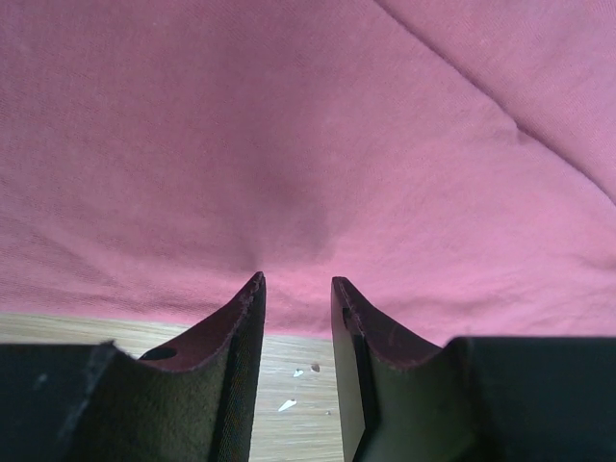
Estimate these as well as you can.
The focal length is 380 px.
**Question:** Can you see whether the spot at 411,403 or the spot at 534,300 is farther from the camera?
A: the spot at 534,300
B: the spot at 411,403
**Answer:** A

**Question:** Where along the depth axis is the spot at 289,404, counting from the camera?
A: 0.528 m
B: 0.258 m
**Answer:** B

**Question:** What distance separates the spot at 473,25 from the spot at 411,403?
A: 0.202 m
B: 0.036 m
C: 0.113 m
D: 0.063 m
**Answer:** C

